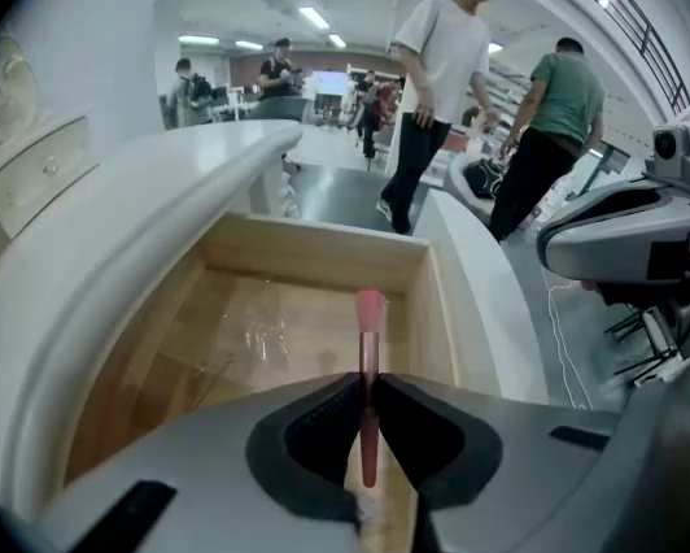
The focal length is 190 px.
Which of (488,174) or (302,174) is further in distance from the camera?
(302,174)

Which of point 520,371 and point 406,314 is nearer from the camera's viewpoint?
point 520,371

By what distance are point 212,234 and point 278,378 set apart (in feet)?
0.53

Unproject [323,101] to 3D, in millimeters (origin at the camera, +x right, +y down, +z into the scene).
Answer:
(-463, -3157, 2858)

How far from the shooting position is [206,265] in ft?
0.74

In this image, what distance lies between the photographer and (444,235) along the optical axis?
0.495ft

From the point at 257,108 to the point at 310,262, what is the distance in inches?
76.17

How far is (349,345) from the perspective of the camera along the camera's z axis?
0.19m

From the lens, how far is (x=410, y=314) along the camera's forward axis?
191 mm

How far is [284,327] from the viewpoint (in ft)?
0.64

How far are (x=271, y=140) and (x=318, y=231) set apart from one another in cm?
11.2

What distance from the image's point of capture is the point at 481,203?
1.42 meters

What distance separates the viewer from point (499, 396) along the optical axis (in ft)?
0.21

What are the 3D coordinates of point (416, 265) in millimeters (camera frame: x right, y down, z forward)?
(71, -11, 186)

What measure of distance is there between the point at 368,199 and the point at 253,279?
67.31 inches

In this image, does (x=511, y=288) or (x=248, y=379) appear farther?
(x=248, y=379)

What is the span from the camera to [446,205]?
176 millimetres
